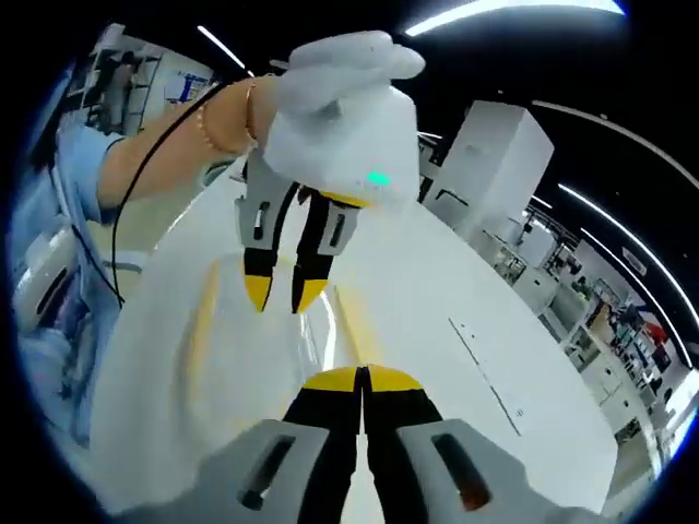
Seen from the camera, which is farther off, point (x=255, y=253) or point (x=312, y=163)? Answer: Point (x=255, y=253).
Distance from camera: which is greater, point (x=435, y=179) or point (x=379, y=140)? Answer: Point (x=435, y=179).
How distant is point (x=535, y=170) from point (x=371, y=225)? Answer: Approximately 344.4cm.
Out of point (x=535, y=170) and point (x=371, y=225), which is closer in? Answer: Point (x=371, y=225).
